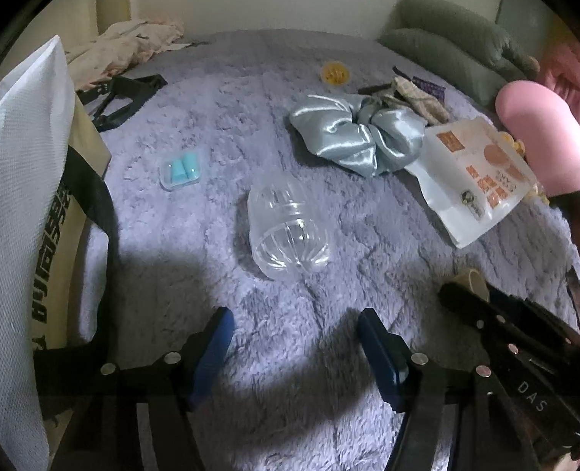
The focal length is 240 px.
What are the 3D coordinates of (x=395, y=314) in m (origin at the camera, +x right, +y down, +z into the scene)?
(0.063, 0.047, 0.126)

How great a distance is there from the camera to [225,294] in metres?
0.126

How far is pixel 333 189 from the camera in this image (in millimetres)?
176

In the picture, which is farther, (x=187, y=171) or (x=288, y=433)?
(x=187, y=171)

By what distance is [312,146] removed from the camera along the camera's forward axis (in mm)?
175

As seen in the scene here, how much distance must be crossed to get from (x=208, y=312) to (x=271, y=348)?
4.0cm

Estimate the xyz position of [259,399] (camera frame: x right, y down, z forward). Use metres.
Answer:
(-0.016, 0.082, 0.097)

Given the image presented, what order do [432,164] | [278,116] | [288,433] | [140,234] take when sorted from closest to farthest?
[288,433] → [140,234] → [432,164] → [278,116]

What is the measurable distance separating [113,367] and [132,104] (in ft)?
1.082

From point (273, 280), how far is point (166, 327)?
0.069 metres

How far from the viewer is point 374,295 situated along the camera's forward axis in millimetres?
132

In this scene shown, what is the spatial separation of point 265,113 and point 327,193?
0.429 ft

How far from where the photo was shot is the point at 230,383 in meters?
0.100

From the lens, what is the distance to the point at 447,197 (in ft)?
0.556

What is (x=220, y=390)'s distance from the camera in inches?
3.83

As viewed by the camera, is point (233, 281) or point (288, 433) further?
point (233, 281)

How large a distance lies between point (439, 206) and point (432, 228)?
0.074ft

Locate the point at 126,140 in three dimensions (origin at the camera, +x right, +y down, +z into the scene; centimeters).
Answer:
(-18.7, -11.1, 20.6)

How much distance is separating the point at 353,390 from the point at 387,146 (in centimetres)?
17.6

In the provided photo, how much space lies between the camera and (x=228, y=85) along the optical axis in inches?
10.89

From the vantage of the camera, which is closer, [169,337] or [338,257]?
[169,337]

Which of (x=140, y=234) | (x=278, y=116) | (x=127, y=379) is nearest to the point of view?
(x=127, y=379)

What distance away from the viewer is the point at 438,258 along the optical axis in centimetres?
15.0
